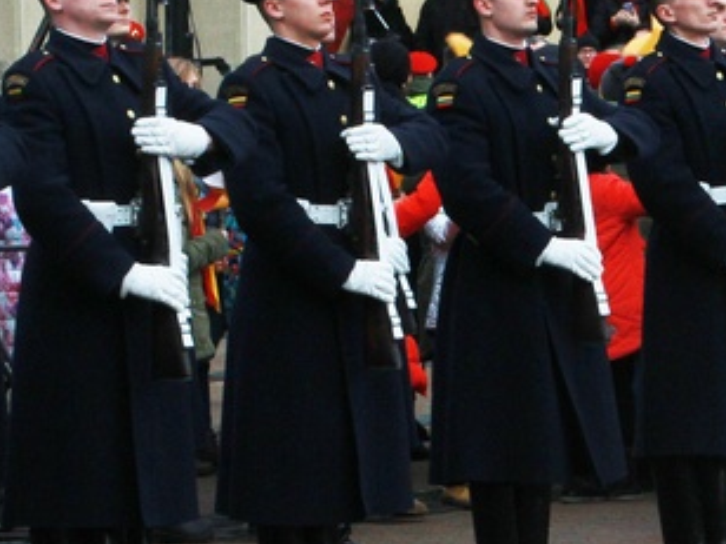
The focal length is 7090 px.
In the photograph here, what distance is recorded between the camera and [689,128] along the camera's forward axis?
2039 cm

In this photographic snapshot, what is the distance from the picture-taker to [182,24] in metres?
27.1

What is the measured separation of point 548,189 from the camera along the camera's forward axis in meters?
19.5

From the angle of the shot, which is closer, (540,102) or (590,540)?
(540,102)

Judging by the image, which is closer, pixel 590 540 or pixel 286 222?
pixel 286 222

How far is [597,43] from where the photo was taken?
105 ft

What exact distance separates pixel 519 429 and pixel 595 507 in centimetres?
681

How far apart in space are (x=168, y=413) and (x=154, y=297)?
500 mm

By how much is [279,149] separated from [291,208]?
28 centimetres

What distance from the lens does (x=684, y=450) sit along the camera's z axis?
20.1m

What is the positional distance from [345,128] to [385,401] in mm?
770

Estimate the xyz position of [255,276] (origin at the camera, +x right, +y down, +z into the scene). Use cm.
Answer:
(-28, 1, 1852)

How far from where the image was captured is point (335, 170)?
1834 cm

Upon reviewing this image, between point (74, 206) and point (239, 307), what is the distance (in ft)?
4.91

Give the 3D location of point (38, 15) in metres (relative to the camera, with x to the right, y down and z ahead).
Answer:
(-1.73, -1.38, 38.02)

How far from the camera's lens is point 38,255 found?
1758 centimetres

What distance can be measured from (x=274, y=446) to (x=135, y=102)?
1053 millimetres

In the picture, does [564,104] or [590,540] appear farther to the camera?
[590,540]

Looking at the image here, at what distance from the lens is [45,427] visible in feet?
57.8

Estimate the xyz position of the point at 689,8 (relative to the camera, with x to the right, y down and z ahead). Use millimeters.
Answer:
(944, -764, 20480)

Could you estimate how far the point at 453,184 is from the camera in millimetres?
19003
